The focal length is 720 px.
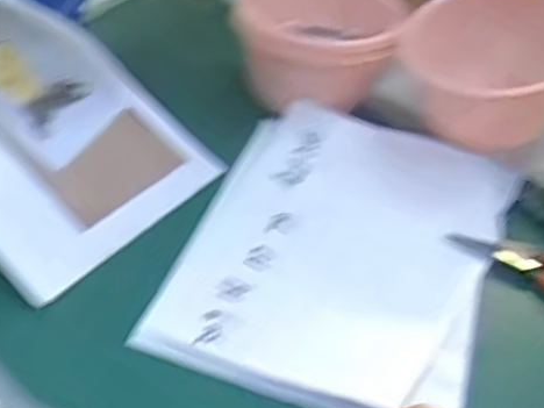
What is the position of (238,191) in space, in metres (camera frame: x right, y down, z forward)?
(-0.028, -0.011, 0.608)

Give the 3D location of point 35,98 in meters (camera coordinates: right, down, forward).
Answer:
(-0.184, -0.082, 0.552)

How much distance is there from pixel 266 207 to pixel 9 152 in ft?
0.676

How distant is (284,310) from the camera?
1.690 ft

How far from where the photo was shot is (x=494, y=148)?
67.5 cm

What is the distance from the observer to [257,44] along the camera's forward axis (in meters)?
0.644

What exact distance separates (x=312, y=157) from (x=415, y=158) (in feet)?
0.287

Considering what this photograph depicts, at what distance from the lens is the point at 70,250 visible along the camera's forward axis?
505 mm

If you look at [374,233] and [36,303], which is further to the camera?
[374,233]

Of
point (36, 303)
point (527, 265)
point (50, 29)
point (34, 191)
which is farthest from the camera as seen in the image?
point (50, 29)

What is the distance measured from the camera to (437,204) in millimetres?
618

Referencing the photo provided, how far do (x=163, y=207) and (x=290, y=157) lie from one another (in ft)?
0.440

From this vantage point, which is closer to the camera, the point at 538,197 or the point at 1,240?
the point at 1,240

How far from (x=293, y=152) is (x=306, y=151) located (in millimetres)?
12

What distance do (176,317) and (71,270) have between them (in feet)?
0.272

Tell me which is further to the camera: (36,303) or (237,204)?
(237,204)

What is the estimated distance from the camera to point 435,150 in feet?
2.087

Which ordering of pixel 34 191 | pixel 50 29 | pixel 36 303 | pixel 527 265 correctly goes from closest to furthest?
pixel 36 303, pixel 34 191, pixel 527 265, pixel 50 29

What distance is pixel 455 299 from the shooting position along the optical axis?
0.592 m

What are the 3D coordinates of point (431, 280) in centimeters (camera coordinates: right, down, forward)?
(13.0, 6.3, 60.2)

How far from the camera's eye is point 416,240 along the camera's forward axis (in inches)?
24.01

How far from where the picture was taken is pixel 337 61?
639 mm

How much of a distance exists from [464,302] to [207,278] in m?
0.211
